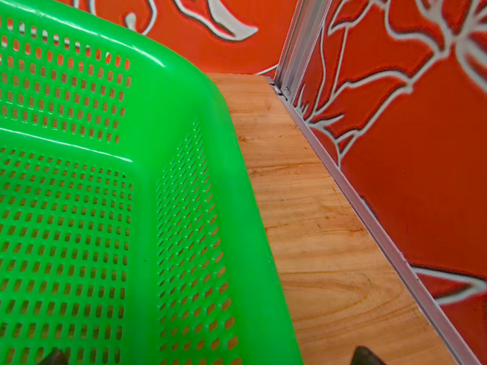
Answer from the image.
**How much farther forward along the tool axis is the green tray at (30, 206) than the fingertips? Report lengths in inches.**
4.5

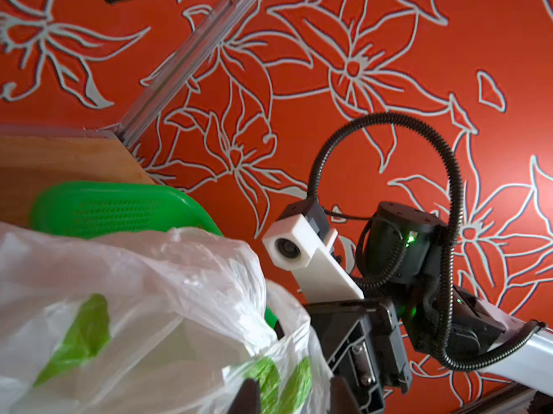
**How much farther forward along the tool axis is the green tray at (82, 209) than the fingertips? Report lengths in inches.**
9.5

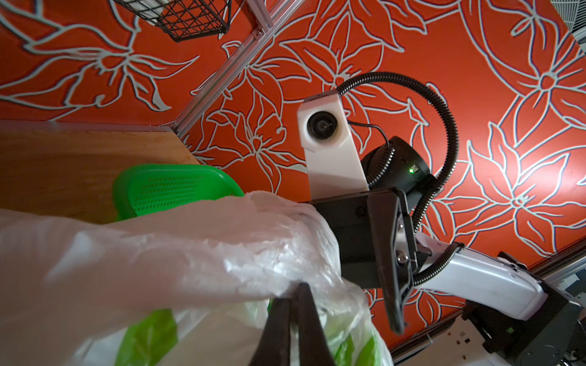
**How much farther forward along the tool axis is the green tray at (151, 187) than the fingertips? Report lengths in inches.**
9.0

